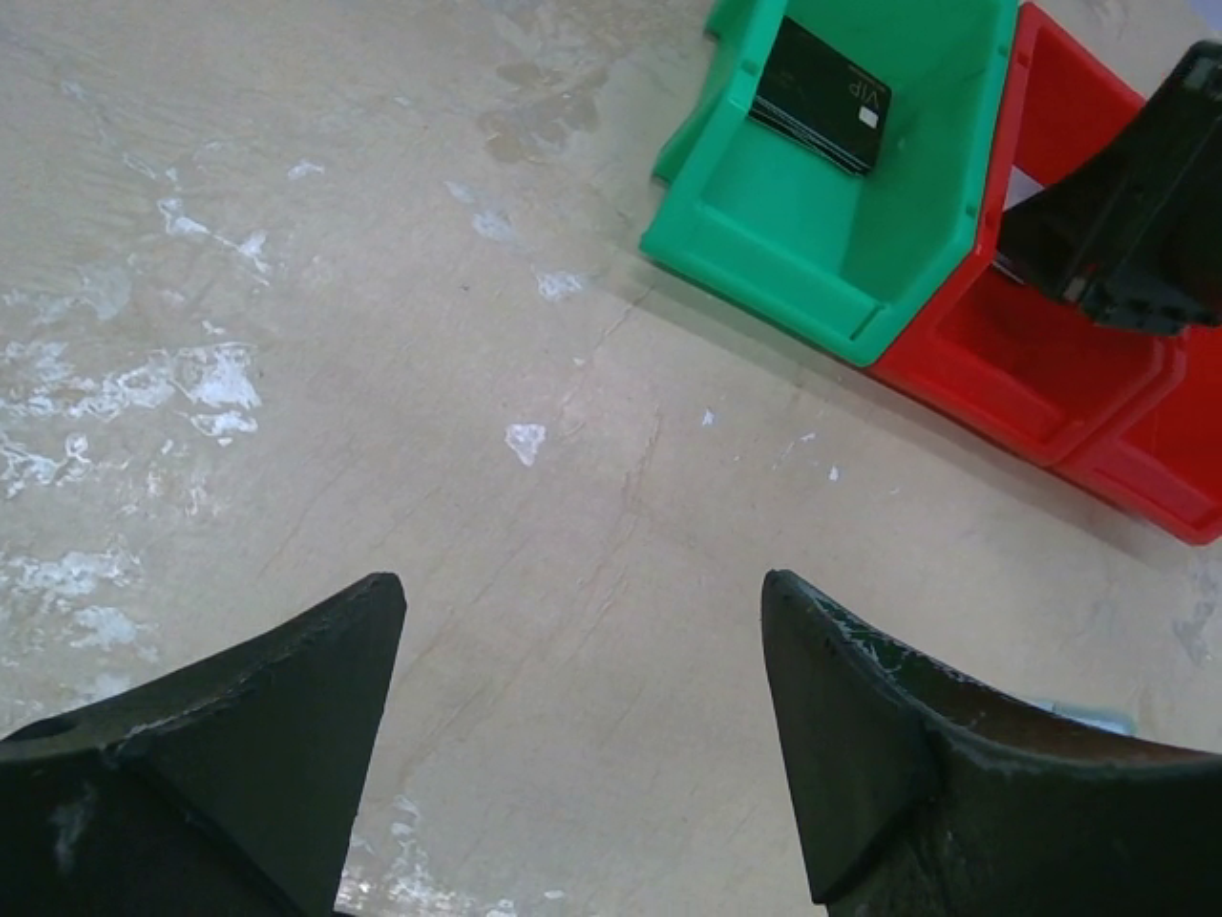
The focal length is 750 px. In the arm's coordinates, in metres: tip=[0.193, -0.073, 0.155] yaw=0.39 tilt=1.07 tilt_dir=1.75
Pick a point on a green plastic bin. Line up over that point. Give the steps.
Green plastic bin: pixel (860, 253)
Where the gripper would land: (453, 599)
Offset right in the picture ≈ 0.185 m
Offset up in the picture ≈ 0.168 m
Picture right, in the arm's axes = (cos(yaw), sin(yaw)) = (cos(0.39), sin(0.39)) = (0.925, 0.380)
Picture up, in the arm's axes = (-sin(yaw), cos(yaw)) = (-0.380, 0.925)
Move = offset right × picture right + offset up × picture up = 0.185 × (0.925, 0.380) + 0.168 × (-0.380, 0.925) = (0.107, 0.226) m
Goal = tip + move = (0.193, -0.073) + (0.107, 0.226) = (0.300, 0.153) m
Distance to move = √(0.107² + 0.226²) = 0.250 m
Lined up before the move (within 0.02 m)? 0.250 ≥ 0.02, so no
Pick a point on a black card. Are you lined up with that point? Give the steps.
Black card: pixel (816, 96)
Where the gripper would land: (453, 599)
Offset right in the picture ≈ 0.166 m
Offset up in the picture ≈ 0.251 m
Picture right, in the arm's axes = (cos(yaw), sin(yaw)) = (cos(0.39), sin(0.39)) = (0.925, 0.380)
Picture up, in the arm's axes = (-sin(yaw), cos(yaw)) = (-0.380, 0.925)
Move = offset right × picture right + offset up × picture up = 0.166 × (0.925, 0.380) + 0.251 × (-0.380, 0.925) = (0.058, 0.295) m
Goal = tip + move = (0.193, -0.073) + (0.058, 0.295) = (0.251, 0.222) m
Distance to move = √(0.058² + 0.295²) = 0.301 m
Lined up (within 0.02 m)? 0.301 ≥ 0.02, so no
